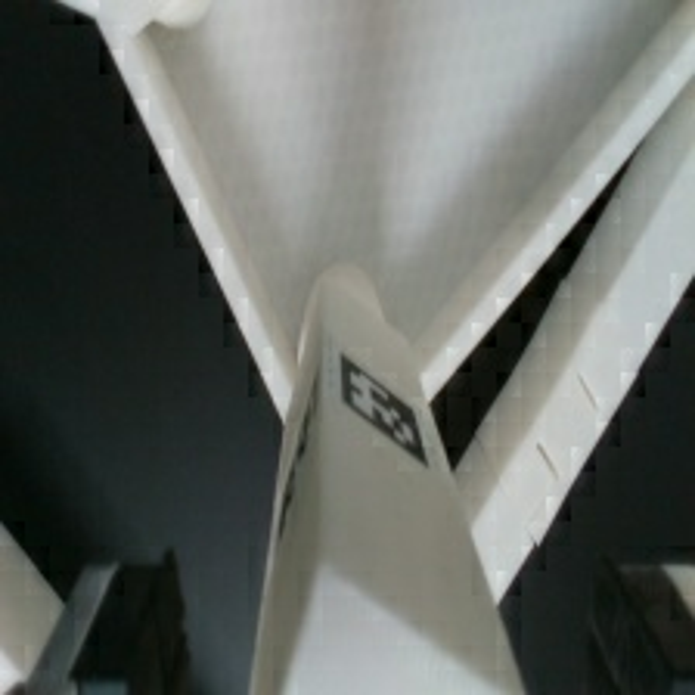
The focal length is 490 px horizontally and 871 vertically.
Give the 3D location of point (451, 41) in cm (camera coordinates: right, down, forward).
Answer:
(3.7, -6.4, 18.6)

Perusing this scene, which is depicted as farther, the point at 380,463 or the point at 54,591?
the point at 54,591

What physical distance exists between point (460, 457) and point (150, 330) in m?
0.131

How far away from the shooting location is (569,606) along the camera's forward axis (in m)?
0.222

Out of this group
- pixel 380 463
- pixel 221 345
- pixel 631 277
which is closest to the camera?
pixel 380 463

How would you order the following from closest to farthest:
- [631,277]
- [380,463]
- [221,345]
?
[380,463] < [631,277] < [221,345]

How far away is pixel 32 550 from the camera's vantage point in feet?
0.677

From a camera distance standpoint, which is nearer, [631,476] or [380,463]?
[380,463]

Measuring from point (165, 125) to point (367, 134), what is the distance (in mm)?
73

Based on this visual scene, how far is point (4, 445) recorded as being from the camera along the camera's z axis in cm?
20.0

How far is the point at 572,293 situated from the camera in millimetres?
191

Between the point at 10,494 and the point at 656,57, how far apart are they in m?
0.271

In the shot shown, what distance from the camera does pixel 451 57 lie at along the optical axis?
0.612 feet

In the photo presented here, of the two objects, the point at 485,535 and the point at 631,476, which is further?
the point at 631,476

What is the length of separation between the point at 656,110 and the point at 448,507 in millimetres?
137

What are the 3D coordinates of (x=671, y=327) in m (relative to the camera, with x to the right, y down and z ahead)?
(0.135, -0.003, 0.207)

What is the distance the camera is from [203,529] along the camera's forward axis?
0.209m

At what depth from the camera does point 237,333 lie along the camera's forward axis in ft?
0.653

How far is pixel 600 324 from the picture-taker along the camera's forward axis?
0.570 feet

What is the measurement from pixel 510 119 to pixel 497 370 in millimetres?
57

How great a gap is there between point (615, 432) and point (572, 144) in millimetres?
74

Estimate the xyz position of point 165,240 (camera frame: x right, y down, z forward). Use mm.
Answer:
(-73, -22, 193)

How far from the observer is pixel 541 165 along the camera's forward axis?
19.2cm
